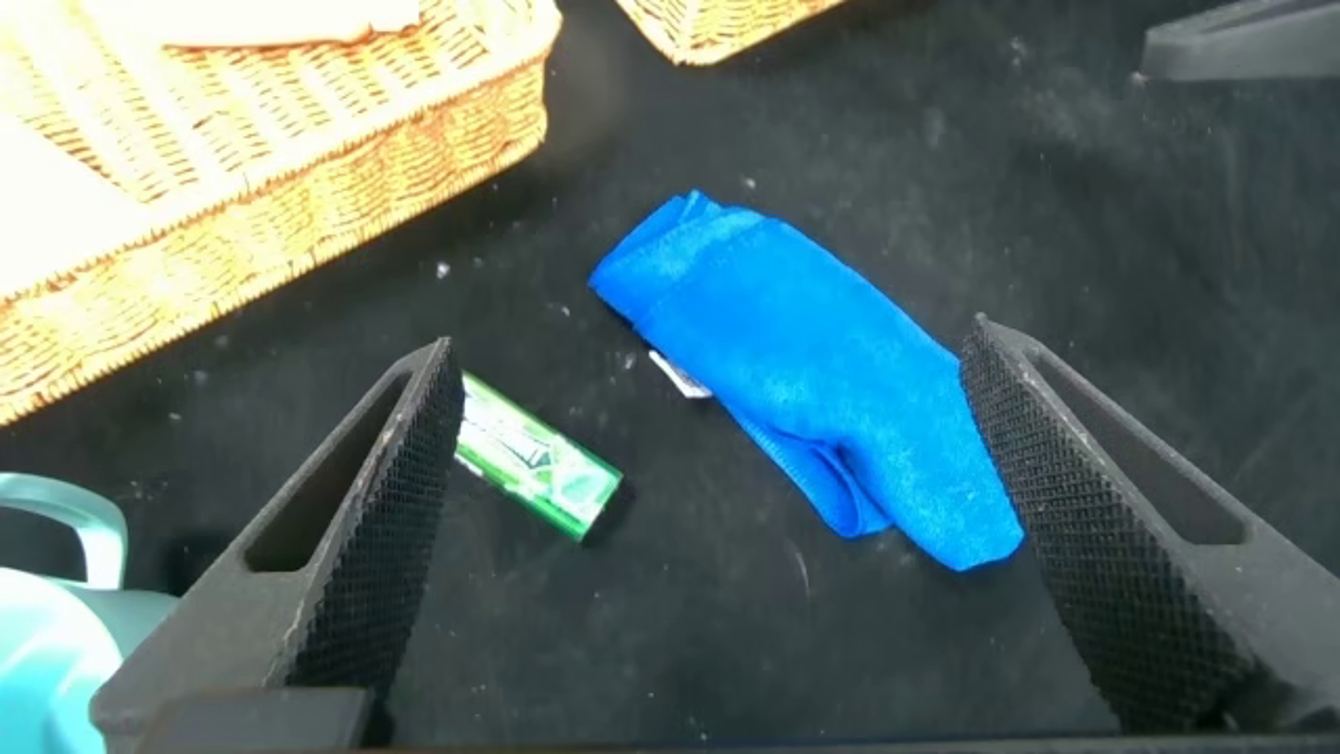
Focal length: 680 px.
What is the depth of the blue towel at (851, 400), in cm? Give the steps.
Real span ≈ 19.8 cm
Edges: (659, 210), (1006, 554)
Span in pixels = √((1006 - 659)² + (554 - 210)²) = 489 px
Distance = focal length · real span / span in pixels = 680 · 19.8 / 489 = 27.5 cm
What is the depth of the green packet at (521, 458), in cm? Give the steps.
Real span ≈ 2.8 cm
Edges: (502, 489), (543, 426)
Span in pixels = √((543 - 502)² + (489 - 426)²) = 75 px
Distance = focal length · real span / span in pixels = 680 · 2.8 / 75 = 25.4 cm
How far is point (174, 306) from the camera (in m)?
0.255
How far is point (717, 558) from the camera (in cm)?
27.8
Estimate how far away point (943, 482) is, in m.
0.251
